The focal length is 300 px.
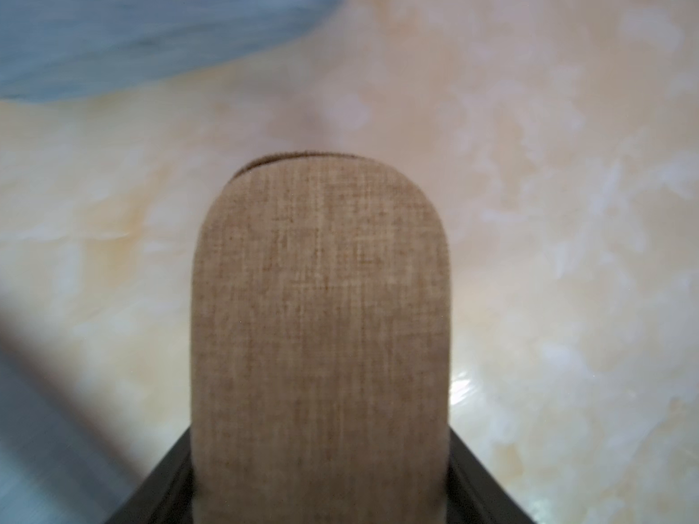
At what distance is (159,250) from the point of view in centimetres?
13.4

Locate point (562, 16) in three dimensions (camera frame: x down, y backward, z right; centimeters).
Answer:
(-10.2, -14.1, 9.4)

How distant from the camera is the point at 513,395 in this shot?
0.153 meters

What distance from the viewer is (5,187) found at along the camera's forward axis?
126 millimetres

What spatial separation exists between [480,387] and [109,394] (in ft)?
0.592

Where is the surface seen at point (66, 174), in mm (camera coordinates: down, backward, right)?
(-38, -128, -134)

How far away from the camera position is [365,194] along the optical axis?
69 mm

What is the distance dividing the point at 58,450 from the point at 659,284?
0.927 feet

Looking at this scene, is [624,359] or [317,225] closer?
[317,225]

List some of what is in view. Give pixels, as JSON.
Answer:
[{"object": "tan oval fabric case", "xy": [320, 295]}]

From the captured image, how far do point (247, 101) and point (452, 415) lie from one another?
16.9 cm

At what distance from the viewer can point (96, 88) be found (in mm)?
113

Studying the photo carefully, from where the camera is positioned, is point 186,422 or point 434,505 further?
point 186,422

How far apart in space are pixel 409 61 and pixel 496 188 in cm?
6.7

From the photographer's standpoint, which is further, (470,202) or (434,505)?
(470,202)

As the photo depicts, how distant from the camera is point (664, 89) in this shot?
0.147 m

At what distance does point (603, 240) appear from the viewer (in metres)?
0.150

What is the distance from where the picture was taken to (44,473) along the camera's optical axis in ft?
0.374
